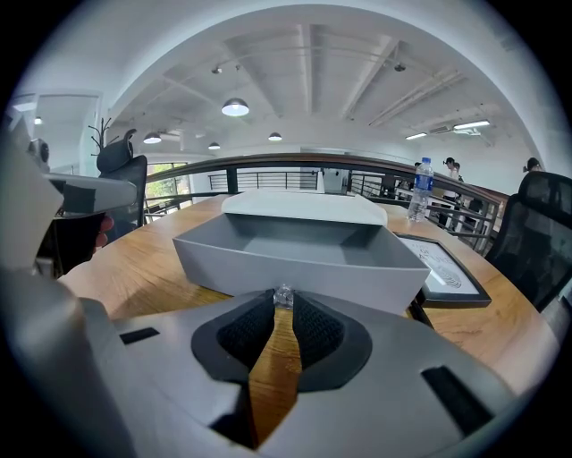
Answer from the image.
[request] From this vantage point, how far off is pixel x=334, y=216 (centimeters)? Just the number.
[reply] 17.8
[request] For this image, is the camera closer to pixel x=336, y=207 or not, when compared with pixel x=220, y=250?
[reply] no
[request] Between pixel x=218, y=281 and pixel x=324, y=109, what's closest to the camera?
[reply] pixel x=218, y=281
